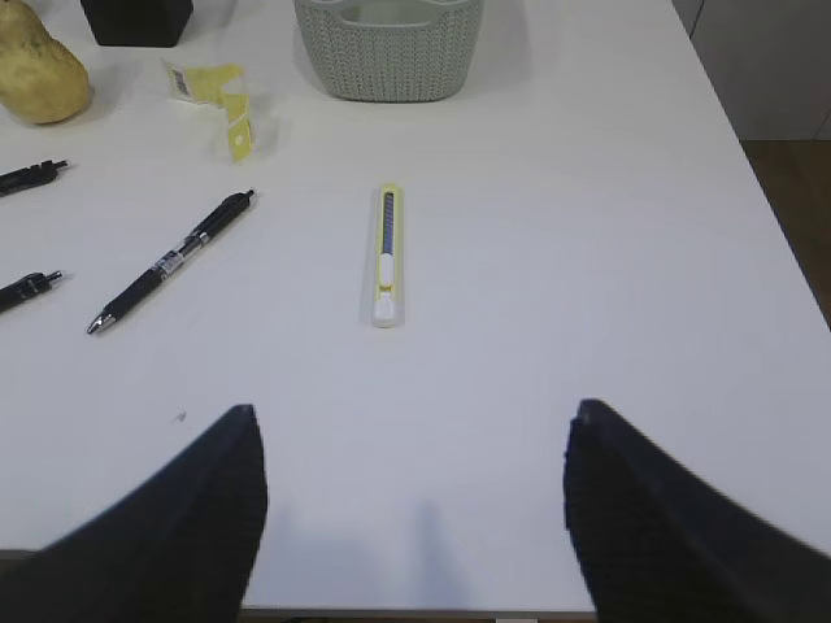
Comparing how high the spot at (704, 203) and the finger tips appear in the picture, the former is higher.
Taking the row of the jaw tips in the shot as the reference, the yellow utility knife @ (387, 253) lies above it.
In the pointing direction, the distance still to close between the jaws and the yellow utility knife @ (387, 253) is 29.5 cm.
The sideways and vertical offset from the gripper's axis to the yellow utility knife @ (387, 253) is 1.0 cm to the left and 8.2 cm down.
